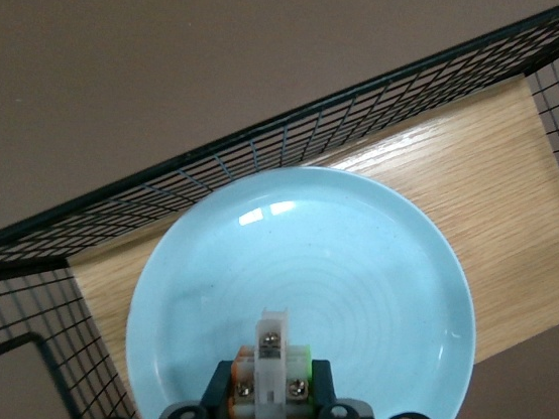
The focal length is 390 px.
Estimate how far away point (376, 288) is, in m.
0.227
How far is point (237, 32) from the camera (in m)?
0.375
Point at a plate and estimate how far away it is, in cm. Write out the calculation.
Location: (355, 283)
Opposite edges: (133, 294), (472, 299)
Size in the image = sqrt((472 - 133)**2 + (299 - 294)**2) = 339 px
Actual size ~ 18.2 cm
Distance from the camera = focal length * actual size / size in the image = 390 * 18.2 / 339 = 20.9 cm
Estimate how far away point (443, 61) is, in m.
0.136
